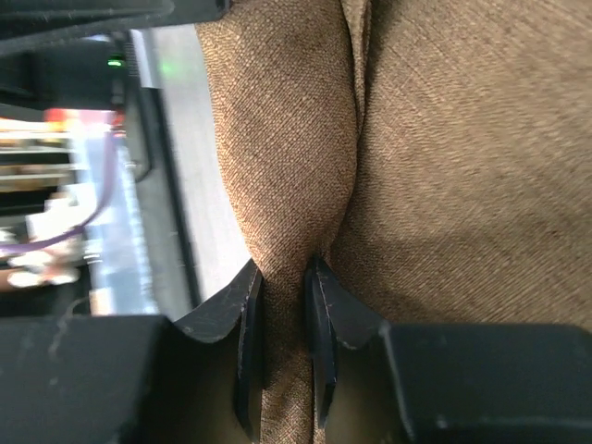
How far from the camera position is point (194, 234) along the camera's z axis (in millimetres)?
273

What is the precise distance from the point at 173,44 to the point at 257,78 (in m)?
0.186

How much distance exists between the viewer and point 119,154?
40.2cm

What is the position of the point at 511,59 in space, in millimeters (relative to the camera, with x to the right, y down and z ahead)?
(50, -38, 83)

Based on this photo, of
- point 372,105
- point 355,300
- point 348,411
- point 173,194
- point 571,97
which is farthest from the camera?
point 173,194

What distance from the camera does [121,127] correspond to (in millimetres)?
371

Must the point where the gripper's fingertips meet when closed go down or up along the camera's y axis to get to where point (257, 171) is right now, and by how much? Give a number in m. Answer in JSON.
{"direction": "up", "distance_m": 0.033}

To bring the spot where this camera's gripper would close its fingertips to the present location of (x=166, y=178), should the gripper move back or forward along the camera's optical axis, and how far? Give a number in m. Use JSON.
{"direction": "forward", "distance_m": 0.151}

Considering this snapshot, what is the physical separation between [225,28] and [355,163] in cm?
5.7

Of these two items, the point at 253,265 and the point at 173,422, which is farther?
the point at 253,265

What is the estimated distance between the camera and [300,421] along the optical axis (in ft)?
0.393

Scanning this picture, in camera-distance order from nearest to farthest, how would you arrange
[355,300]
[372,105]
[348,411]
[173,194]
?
[348,411] → [355,300] → [372,105] → [173,194]

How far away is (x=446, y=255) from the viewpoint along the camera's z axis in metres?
0.104

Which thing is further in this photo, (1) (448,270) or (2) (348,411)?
(1) (448,270)

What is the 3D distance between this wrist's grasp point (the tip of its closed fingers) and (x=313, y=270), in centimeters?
2.9

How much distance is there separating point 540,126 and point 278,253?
2.97 inches

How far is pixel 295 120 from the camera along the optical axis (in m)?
0.108

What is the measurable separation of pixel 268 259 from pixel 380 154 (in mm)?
50

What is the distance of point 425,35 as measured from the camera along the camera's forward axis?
9.9cm

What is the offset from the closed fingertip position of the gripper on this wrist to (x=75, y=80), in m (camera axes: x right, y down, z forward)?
(-0.185, -0.138, 0.154)

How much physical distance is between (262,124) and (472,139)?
58mm

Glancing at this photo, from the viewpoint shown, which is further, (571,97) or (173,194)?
(173,194)

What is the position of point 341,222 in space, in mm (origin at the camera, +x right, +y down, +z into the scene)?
(16, 0, 135)

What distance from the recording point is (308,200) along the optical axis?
111mm

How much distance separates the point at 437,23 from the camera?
0.096 meters

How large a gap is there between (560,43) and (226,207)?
0.586 ft

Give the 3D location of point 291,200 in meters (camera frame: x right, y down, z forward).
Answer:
(-0.002, -0.006, 0.110)
